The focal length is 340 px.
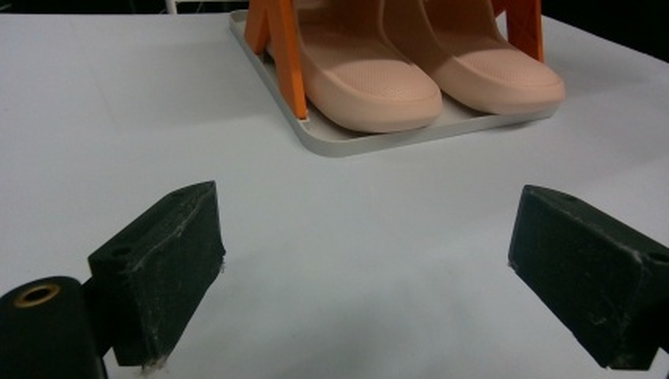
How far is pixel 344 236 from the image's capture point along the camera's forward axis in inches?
6.93

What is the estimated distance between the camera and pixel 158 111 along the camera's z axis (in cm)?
23.8

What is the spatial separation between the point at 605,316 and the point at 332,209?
0.13m

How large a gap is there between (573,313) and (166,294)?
90 mm

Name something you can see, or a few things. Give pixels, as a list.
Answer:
- pink slippers (426, 68)

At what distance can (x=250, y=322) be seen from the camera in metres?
0.14

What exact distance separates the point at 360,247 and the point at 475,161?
11.7 centimetres

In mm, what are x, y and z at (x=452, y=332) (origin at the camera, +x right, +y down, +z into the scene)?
(50, 60, 144)

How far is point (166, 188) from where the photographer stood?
18.6 centimetres

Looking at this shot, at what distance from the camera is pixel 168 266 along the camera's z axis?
70mm

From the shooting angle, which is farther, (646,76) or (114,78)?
(646,76)

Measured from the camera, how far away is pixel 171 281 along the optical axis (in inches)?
2.82

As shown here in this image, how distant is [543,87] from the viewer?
0.26m

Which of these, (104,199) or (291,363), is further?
(104,199)

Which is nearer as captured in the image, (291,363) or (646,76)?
(291,363)

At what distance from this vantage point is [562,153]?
258 mm

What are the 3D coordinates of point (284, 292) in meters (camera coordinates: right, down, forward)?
(-0.022, 0.045, 0.149)

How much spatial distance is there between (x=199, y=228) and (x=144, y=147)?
0.506ft
